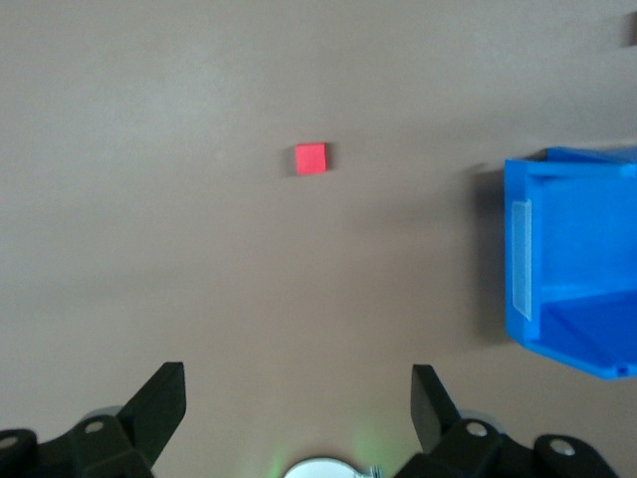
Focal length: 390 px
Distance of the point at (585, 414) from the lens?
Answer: About 62 cm
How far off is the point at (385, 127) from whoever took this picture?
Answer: About 49 cm
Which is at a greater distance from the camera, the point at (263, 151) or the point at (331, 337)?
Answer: The point at (331, 337)
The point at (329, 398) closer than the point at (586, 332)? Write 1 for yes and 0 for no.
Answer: 0
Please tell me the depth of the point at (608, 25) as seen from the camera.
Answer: About 45 cm
